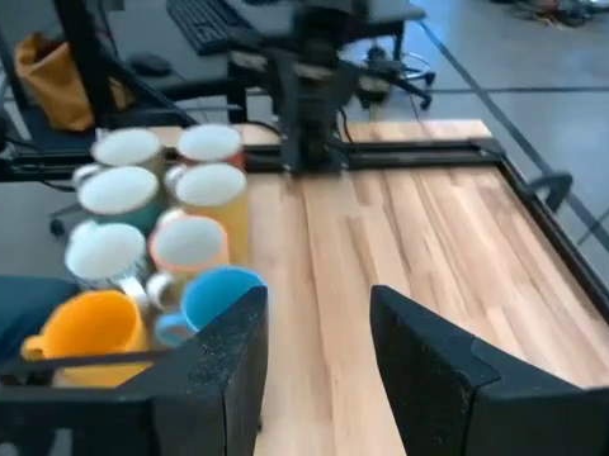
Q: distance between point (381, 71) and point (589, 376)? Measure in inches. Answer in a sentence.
A straight line from point (381, 71) to point (589, 376) would be 17.6 inches long.
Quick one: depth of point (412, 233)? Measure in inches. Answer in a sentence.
From the lens, point (412, 233) is about 27.0 inches away.
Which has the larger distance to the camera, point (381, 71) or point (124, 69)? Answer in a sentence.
Of point (381, 71) and point (124, 69), the camera is farther from point (124, 69).
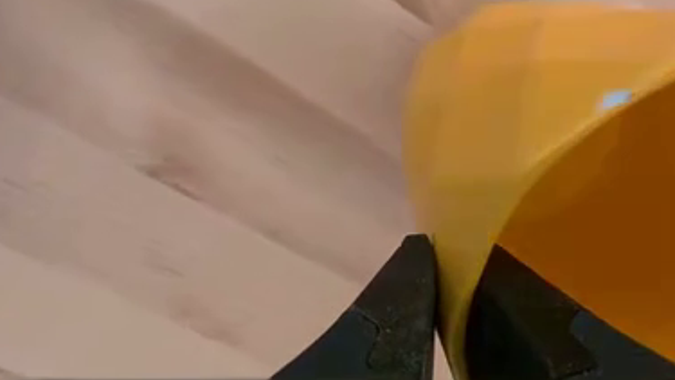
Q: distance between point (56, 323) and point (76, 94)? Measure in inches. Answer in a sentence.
A straight line from point (56, 323) to point (76, 94) would be 3.2 inches long.
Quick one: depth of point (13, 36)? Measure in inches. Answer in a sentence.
From the lens, point (13, 36) is about 7.2 inches away.
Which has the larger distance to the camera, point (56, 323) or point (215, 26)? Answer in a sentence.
Of point (56, 323) and point (215, 26), the camera is farther from point (56, 323).
